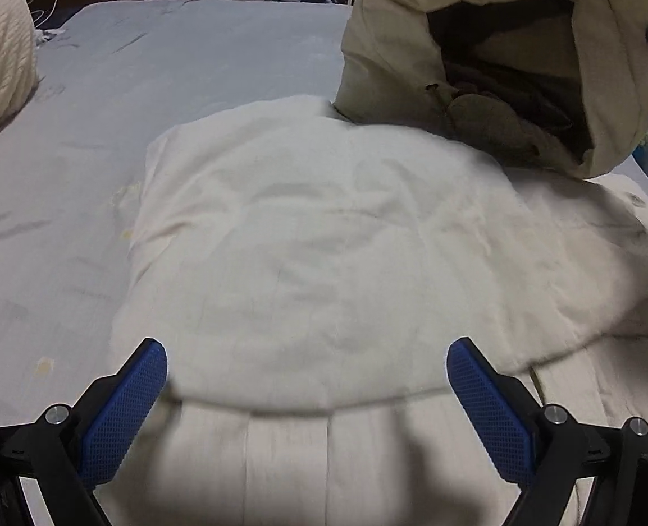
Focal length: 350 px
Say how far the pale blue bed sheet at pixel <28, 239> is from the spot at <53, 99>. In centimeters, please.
36.6cm.
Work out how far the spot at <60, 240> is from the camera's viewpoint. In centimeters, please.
23.4cm.
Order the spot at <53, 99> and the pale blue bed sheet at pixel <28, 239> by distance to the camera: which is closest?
The pale blue bed sheet at pixel <28, 239>.
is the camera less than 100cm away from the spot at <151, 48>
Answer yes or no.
Yes.
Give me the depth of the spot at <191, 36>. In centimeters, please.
56.2cm.
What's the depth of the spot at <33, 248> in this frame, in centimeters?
22.2cm.
